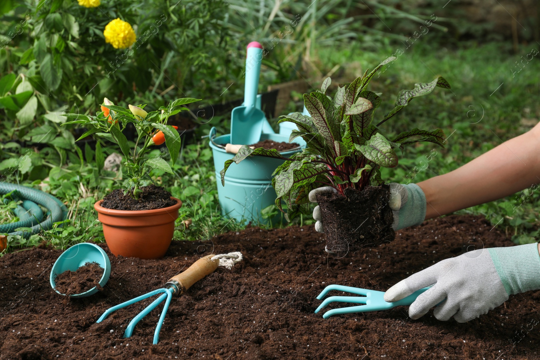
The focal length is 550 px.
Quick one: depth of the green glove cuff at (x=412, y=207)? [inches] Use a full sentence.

The green glove cuff at (x=412, y=207) lies at roughly 33.1 inches from the camera.

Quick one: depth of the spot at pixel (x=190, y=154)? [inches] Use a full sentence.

The spot at pixel (x=190, y=154) lies at roughly 48.7 inches from the camera.

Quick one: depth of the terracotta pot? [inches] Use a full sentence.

The terracotta pot lies at roughly 31.9 inches from the camera.

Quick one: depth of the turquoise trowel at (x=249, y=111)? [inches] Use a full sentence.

The turquoise trowel at (x=249, y=111) lies at roughly 40.8 inches from the camera.

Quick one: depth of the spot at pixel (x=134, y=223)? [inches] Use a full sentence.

The spot at pixel (x=134, y=223) lies at roughly 31.6 inches from the camera.

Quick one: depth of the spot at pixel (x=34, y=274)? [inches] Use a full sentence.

The spot at pixel (x=34, y=274) lies at roughly 30.7 inches from the camera.

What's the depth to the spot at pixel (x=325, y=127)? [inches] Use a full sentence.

The distance between the lens and the spot at pixel (x=325, y=127) is 29.2 inches.

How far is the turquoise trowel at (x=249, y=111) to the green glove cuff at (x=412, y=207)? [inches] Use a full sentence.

The straight-line distance between the turquoise trowel at (x=249, y=111) and the green glove cuff at (x=412, y=207) is 14.5 inches.

